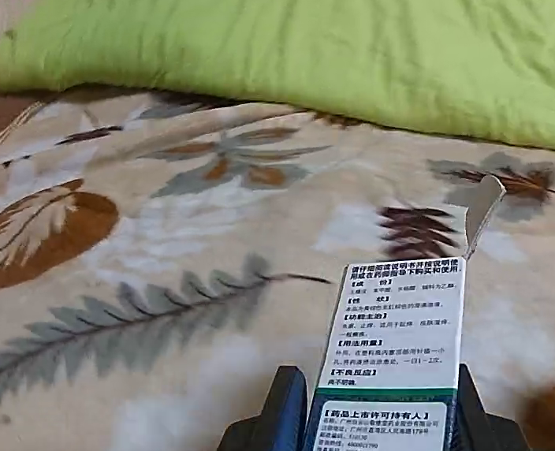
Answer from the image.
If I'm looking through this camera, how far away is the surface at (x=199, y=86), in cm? 50.5 cm
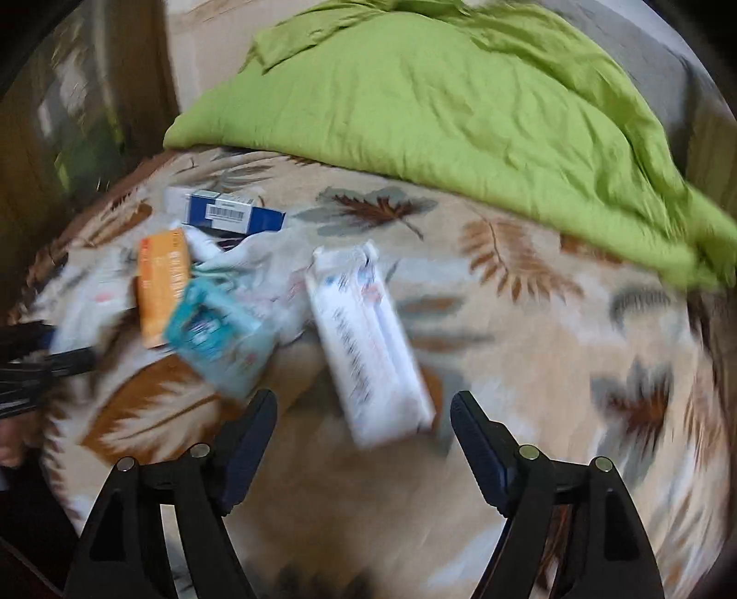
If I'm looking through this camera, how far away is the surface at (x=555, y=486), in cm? 5.3 cm
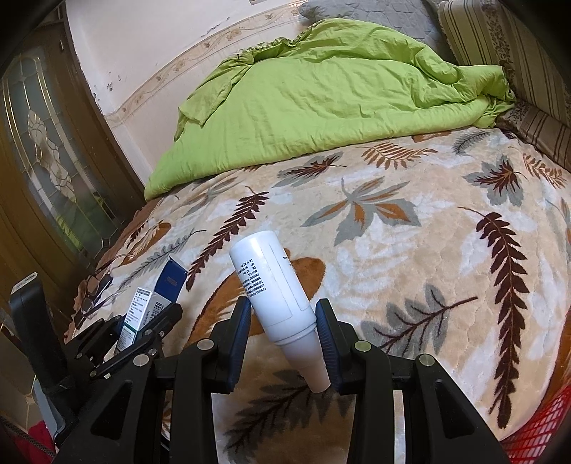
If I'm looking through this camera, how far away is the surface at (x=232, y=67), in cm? 55.8 cm
